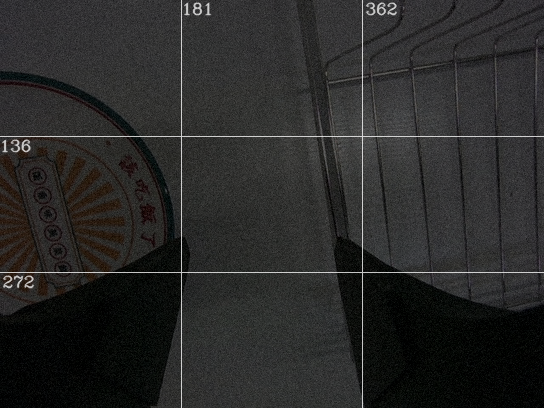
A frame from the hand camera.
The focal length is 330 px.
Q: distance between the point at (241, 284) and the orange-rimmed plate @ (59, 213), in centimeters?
14.3 cm.
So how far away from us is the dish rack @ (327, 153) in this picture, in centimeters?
25.3 cm.
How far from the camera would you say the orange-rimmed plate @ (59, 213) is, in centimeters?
23.9 cm.
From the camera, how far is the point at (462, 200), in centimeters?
26.9 cm.
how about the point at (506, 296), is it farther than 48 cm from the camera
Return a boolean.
False
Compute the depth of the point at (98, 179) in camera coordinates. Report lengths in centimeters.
23.7 cm.
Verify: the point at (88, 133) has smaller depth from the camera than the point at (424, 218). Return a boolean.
True
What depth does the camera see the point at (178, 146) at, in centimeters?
24.2 cm.
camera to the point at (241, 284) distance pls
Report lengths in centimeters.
26.3 cm.
